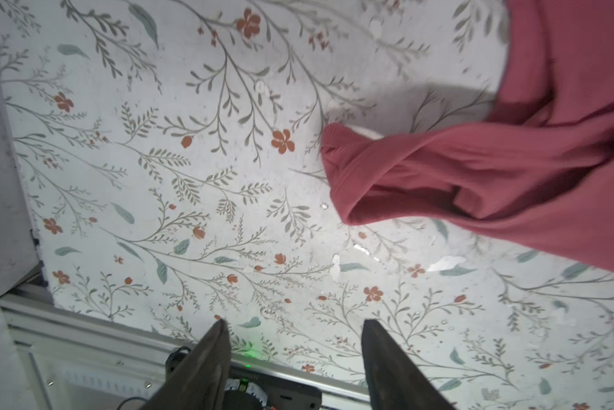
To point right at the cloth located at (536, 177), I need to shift 17 centimeters right and 3 centimeters up.
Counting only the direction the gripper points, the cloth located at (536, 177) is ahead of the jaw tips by 9 centimeters.
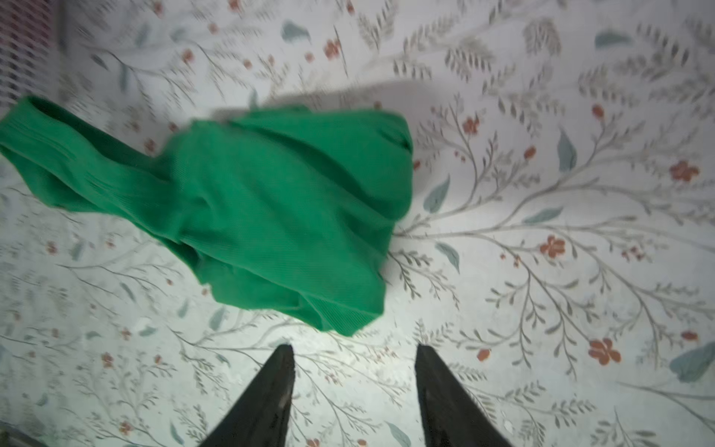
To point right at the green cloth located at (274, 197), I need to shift 6 centimeters left and 2 centimeters up.
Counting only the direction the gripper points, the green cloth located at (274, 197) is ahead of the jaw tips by 11 centimeters.
